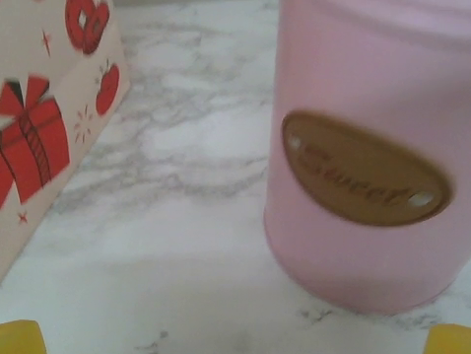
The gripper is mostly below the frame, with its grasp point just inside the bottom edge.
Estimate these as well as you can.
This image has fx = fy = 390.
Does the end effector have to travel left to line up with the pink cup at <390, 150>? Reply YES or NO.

NO

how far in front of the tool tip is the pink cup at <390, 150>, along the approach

3.4cm

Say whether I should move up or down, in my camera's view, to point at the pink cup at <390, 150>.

Up

